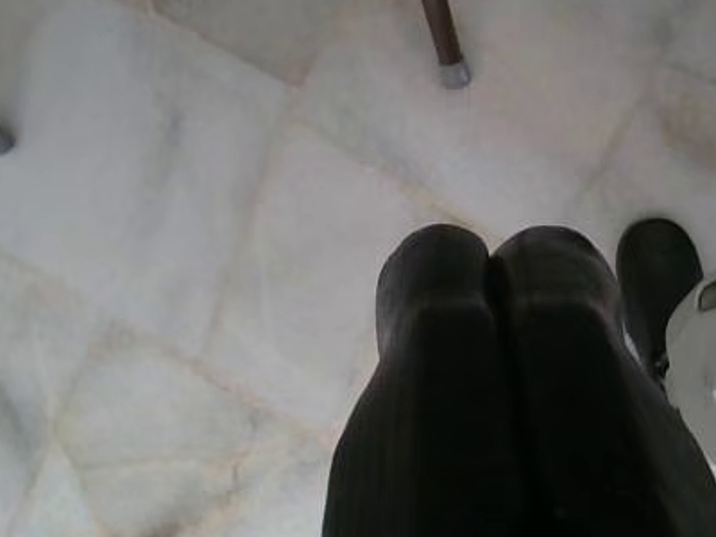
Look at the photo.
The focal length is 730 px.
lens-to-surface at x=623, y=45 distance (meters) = 0.602
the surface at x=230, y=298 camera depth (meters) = 0.712
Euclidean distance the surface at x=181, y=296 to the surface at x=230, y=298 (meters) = 0.049
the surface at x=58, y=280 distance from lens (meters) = 0.761
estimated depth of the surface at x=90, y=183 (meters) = 0.742
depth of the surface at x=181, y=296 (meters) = 0.726
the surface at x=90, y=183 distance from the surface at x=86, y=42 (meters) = 0.136
